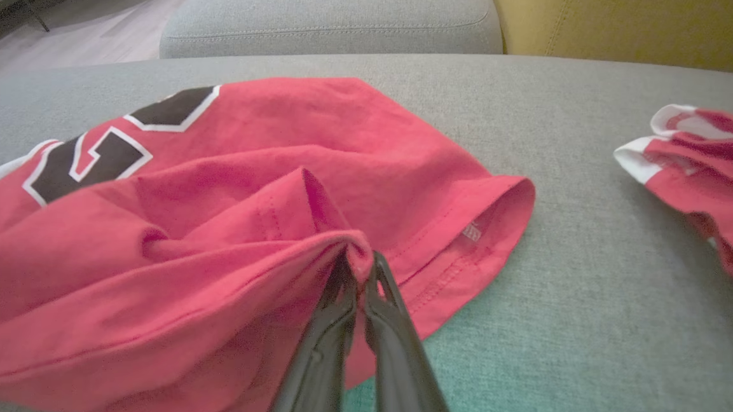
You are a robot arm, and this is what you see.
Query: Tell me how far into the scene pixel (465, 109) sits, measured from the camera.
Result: Approx. 23.5cm.
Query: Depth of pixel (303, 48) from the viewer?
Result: Approx. 48.0cm.
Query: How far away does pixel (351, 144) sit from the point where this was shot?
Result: Approx. 16.0cm.
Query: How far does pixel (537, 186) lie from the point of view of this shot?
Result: Approx. 18.1cm.
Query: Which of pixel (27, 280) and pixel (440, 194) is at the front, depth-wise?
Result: Pixel (27, 280).
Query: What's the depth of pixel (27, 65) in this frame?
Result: Approx. 136.8cm.
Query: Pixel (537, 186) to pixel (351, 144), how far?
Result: Approx. 10.9cm.
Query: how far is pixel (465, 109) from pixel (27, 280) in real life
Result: Approx. 24.6cm.
